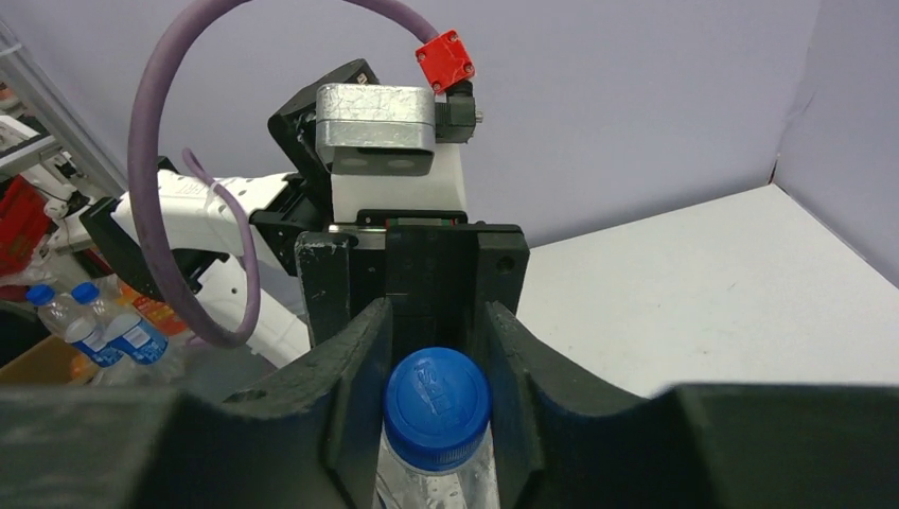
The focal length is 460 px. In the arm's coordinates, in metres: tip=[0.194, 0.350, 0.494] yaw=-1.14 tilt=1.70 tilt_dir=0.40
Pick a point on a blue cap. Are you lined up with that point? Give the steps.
Blue cap: pixel (437, 408)
Going straight down, the gripper lands: below the picture
Gap right in the picture ≈ 0.003 m
Gap up in the picture ≈ -0.040 m, after correcting for the viewing angle (in raw pixels, the point is above the landing spot)
Picture right, in the arm's axes = (cos(yaw), sin(yaw)) = (cos(-1.14), sin(-1.14)) = (0.418, -0.909)
Picture up, in the arm's axes = (-sin(yaw), cos(yaw)) = (0.909, 0.418)
Move = gap right · picture right + gap up · picture up = 0.003 · (0.418, -0.909) + (-0.040) · (0.909, 0.418) = (-0.035, -0.019) m
New position = tip + move = (0.194, 0.350) + (-0.035, -0.019) = (0.159, 0.331) m
Length of the move = √((-0.035)² + (-0.019)²) = 0.040 m
Lined up (within 0.02 m)? 0.040 ≥ 0.02, so no
